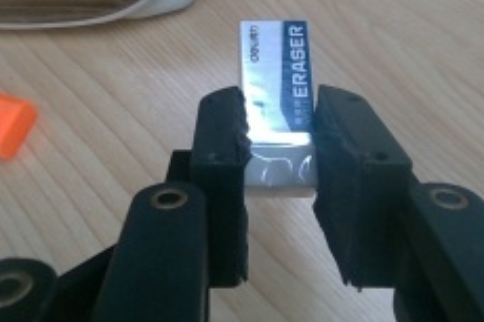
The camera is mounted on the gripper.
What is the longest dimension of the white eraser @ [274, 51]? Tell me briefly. 0.036 m end to end.
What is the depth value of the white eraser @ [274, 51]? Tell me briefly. Roughly 0.095 m from the viewpoint.
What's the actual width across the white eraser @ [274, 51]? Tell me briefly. About 0.014 m, judging by the image.
